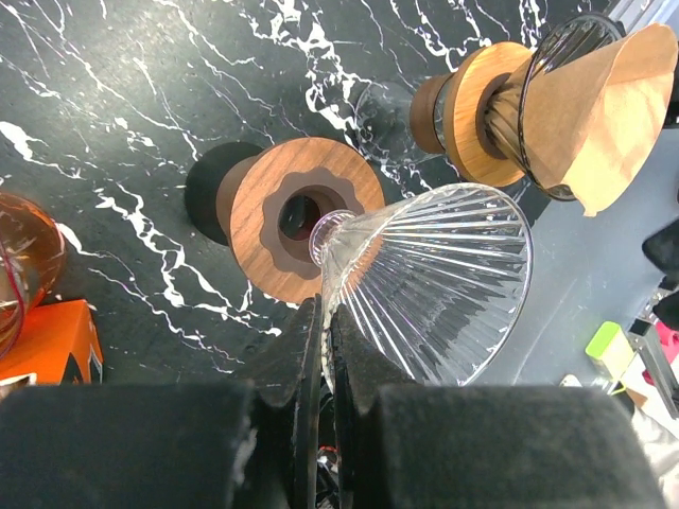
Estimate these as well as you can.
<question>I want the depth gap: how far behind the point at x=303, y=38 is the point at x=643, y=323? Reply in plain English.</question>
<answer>41.0 cm behind.</answer>
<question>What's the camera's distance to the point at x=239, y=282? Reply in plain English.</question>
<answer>It's roughly 38.8 cm from the lens.</answer>
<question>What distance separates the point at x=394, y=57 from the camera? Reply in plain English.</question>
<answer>It's 40.8 cm away.</answer>
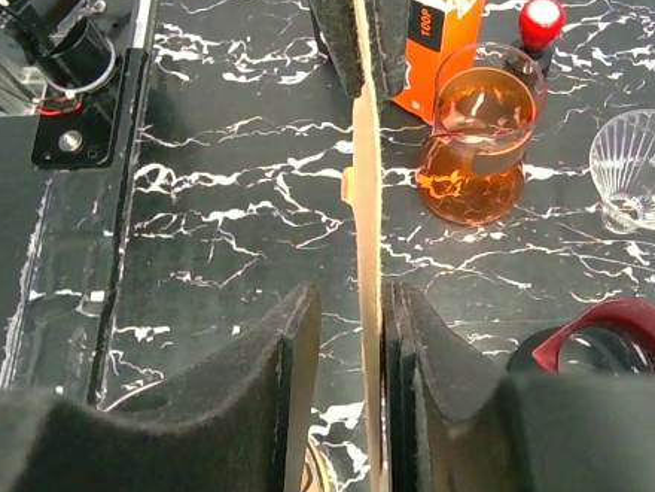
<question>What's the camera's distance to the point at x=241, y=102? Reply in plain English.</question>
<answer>It's roughly 53.4 cm from the lens.</answer>
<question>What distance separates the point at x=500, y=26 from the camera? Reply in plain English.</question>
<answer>It's 53.2 cm away.</answer>
